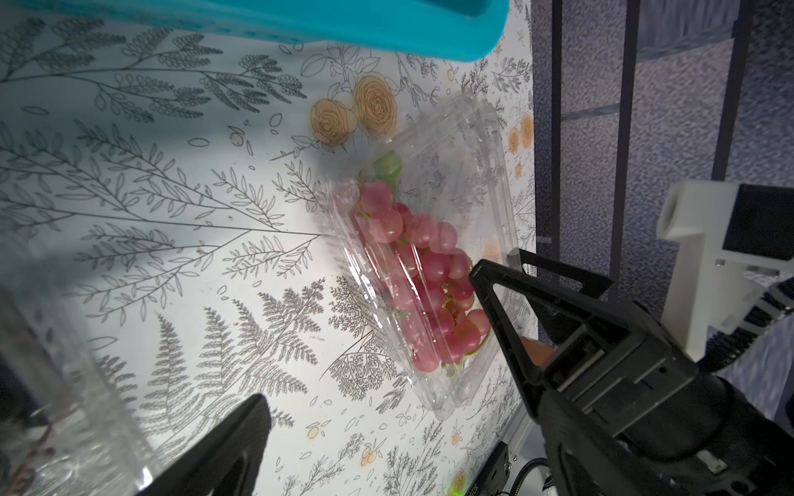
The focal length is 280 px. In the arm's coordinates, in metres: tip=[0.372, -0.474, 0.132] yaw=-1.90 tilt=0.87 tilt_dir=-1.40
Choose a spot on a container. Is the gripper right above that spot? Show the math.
Container: at (414, 172)
Where the gripper would land: (276, 325)
Offset right in the picture ~ 0.115 m
Offset up in the picture ~ 0.095 m
Picture right, in the arm's axes = (cos(yaw), sin(yaw)) = (cos(-1.90), sin(-1.90)) = (-0.323, -0.946)
Picture up, in the arm's axes = (-sin(yaw), cos(yaw)) = (0.946, -0.323)
Move = offset right * picture right + offset up * picture up = 0.115 * (-0.323, -0.946) + 0.095 * (0.946, -0.323) = (0.053, -0.139) m
Target = tip + move = (0.372, -0.474) + (0.053, -0.139) = (0.425, -0.613) m
Distance to move = sqrt(0.053**2 + (-0.139)**2) = 0.149 m
Lined up (within 0.02 m)? 0.149 >= 0.02, so no
